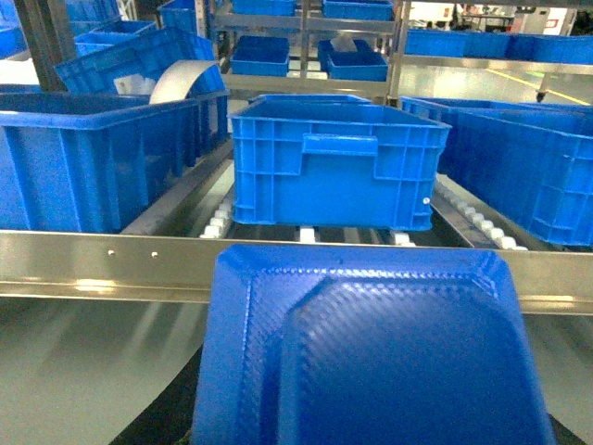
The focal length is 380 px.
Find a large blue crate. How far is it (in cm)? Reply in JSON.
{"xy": [343, 164], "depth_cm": 53.2}
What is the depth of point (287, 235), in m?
0.595
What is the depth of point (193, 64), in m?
0.848
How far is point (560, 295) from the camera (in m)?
0.525
